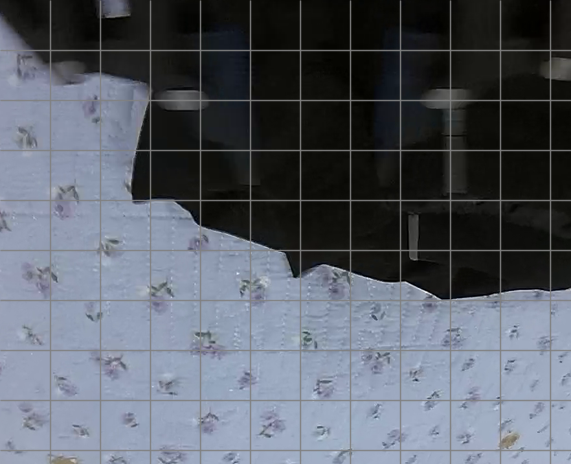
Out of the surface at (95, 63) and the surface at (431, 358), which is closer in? the surface at (95, 63)
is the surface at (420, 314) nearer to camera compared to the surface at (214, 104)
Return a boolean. false
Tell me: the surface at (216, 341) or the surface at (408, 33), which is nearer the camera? the surface at (408, 33)
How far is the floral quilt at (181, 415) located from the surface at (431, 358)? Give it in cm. 14.1cm
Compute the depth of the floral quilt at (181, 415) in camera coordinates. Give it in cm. 18.6cm
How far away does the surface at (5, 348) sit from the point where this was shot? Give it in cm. 15.6cm
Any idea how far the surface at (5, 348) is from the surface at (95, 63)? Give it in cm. 16.0cm
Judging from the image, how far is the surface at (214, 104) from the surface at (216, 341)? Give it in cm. 12.2cm
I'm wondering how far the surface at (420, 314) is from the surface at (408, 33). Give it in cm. 16.0cm
